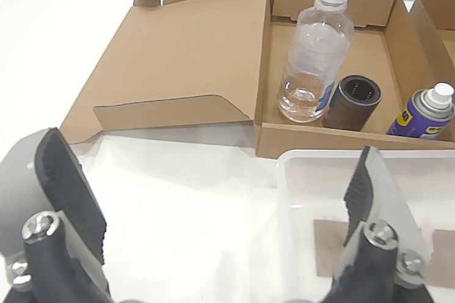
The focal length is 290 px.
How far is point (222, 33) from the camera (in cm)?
44.3
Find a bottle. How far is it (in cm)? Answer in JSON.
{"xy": [321, 40], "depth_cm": 29.5}
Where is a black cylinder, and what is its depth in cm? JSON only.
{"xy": [356, 96], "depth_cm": 35.8}
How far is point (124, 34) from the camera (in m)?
0.520
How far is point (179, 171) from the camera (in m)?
0.364
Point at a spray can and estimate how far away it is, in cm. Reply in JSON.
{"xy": [430, 109], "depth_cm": 28.6}
